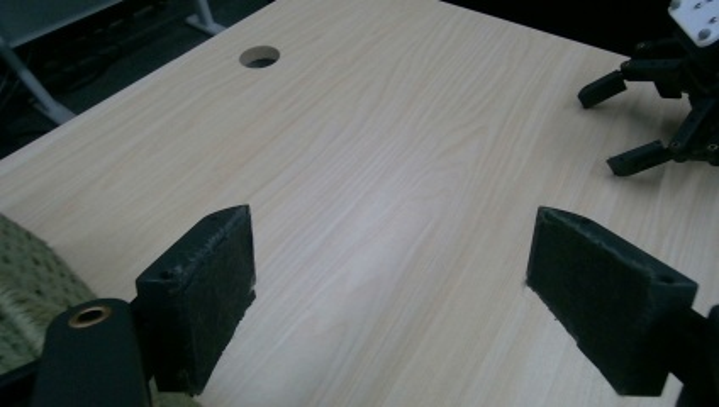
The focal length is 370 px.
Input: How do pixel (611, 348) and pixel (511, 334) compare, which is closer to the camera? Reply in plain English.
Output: Between pixel (611, 348) and pixel (511, 334), the lens is nearest to pixel (611, 348).
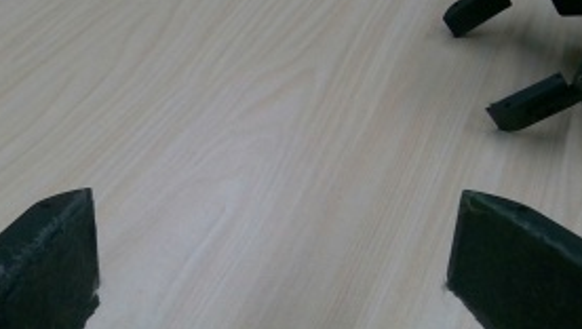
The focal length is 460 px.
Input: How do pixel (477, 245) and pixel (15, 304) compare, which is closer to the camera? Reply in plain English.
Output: Between pixel (477, 245) and pixel (15, 304), the lens is nearest to pixel (15, 304).
